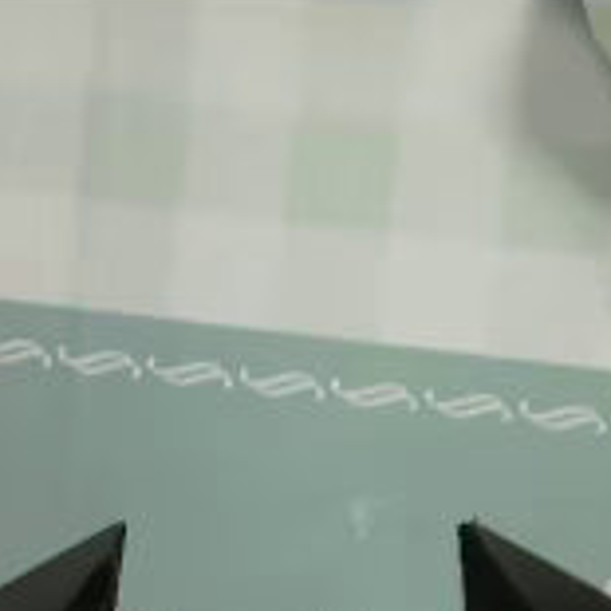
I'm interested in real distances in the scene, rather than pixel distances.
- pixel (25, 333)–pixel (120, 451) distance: 6 centimeters
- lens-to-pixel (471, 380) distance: 35 centimeters
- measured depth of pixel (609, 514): 34 centimeters
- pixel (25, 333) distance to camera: 35 centimeters
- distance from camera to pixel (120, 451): 35 centimeters
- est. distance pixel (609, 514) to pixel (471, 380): 7 centimeters
